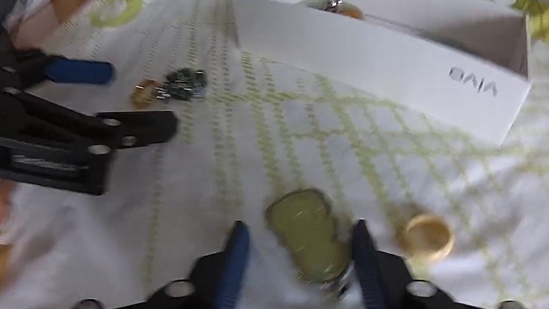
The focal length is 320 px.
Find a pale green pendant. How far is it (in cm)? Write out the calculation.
Location: (306, 237)
Endpoints: (288, 252), (337, 219)
Apparent span = √((337 - 288)² + (252 - 219)²) = 59 px
Physical span ≈ 2.4 cm
Distance = focal length × physical span / apparent span = 320 × 2.4 / 59 = 13.0 cm
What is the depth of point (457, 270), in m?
0.110
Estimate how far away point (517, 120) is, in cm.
16.0
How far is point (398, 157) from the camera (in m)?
0.148
